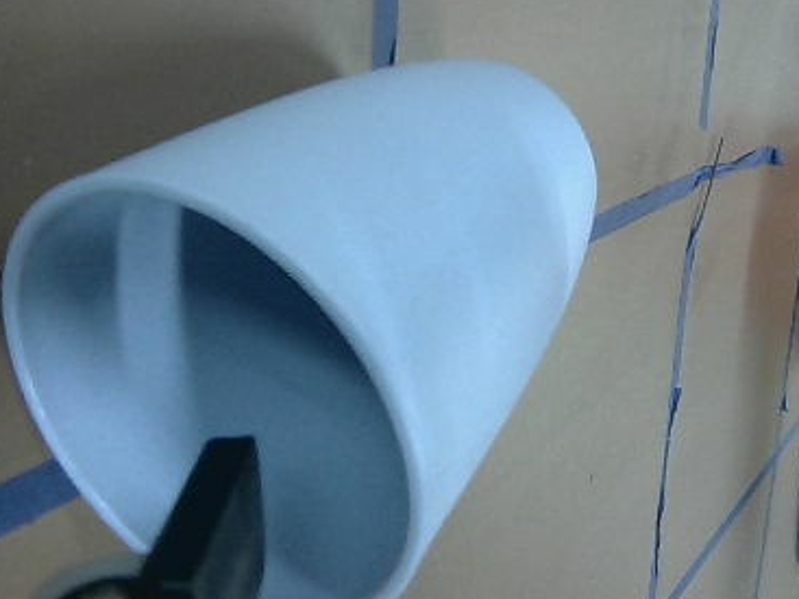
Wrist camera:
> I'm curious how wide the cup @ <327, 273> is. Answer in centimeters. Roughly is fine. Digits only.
8
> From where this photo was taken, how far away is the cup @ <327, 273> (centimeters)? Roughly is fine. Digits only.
13
